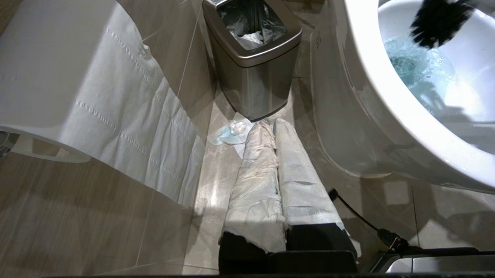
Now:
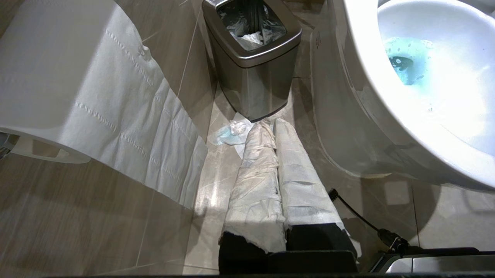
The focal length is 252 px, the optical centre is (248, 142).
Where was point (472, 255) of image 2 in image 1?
[472, 255]
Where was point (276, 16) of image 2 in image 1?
[276, 16]
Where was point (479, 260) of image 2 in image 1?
[479, 260]
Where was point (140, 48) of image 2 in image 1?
[140, 47]
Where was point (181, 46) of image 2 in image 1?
[182, 46]
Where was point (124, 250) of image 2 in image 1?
[124, 250]
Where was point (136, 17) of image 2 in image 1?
[136, 16]
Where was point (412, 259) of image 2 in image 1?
[412, 259]
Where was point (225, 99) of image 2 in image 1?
[225, 99]
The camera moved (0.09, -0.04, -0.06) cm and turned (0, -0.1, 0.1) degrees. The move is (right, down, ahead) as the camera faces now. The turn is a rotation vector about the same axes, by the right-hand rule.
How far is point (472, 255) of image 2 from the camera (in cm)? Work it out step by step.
Match in image 1: (472, 255)
Lens distortion: small
Without the rotation = (472, 255) rotated by (0, 0.1, -0.1) degrees = (473, 255)
Disparity in x = 473 - 472 = 1 px, too small to triangulate
Estimated depth ≈ 43.7 cm
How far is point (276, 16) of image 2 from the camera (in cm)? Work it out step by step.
Match in image 1: (276, 16)
Lens distortion: small
Without the rotation = (276, 16) rotated by (0, 0.1, -0.1) degrees = (276, 16)
Disparity in x = 276 - 276 = 0 px, too small to triangulate
Estimated depth ≈ 62.2 cm
